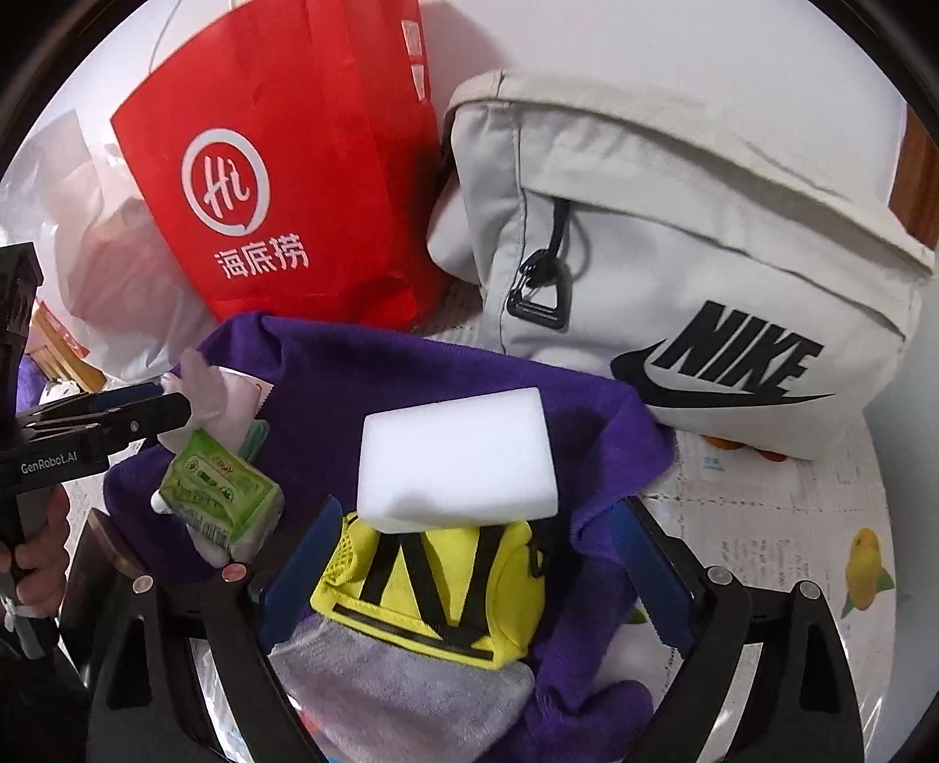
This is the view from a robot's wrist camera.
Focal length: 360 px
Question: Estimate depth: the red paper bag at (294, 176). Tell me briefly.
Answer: Somewhere near 16.3cm.

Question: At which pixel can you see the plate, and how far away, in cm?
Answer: I don't see any plate in this image.

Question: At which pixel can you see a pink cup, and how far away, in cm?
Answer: I can't see the pink cup here.

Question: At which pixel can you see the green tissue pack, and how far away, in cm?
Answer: (218, 488), 15.8cm

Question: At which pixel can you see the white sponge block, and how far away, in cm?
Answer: (458, 458), 14.0cm

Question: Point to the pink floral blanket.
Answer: This image doesn't seem to have a pink floral blanket in it.

